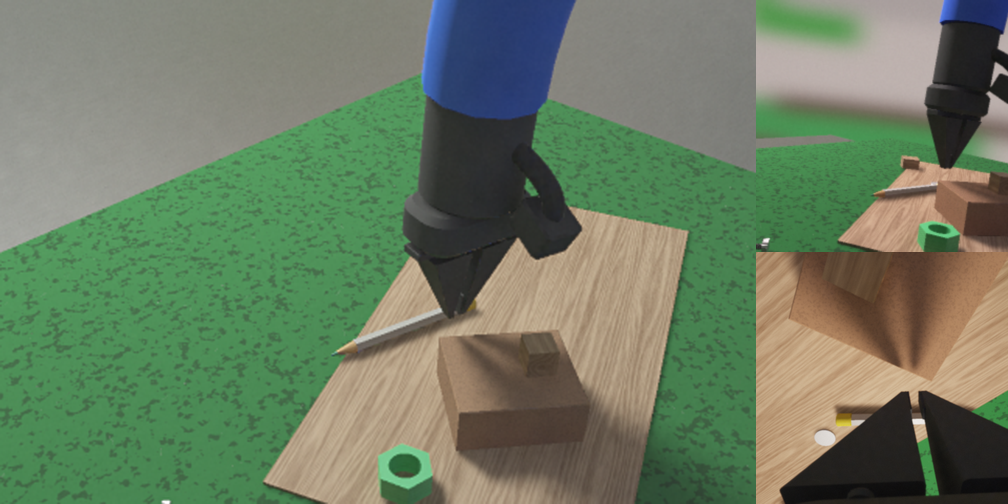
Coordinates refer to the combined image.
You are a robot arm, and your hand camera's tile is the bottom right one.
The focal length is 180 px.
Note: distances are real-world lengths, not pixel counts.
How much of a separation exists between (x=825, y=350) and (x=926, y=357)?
0.077 m

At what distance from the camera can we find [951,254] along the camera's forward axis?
0.279 ft

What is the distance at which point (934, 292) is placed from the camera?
0.092 metres

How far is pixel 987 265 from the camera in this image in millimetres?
86

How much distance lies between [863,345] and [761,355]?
0.286 feet

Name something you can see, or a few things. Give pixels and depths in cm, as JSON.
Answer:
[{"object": "coin", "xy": [825, 437], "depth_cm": 17.4}, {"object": "box", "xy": [902, 306], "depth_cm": 9.5}]

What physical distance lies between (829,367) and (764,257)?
77 mm

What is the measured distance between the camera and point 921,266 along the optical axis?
3.44 inches

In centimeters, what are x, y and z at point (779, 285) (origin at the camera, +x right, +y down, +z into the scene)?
(-6.5, -5.9, 12.4)

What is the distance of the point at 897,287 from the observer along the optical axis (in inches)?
3.59

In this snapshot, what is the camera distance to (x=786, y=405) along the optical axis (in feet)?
0.530

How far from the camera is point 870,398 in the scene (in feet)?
0.522

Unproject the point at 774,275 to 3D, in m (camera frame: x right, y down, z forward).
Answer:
(-0.067, -0.064, 0.121)

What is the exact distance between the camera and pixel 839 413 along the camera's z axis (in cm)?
16.5
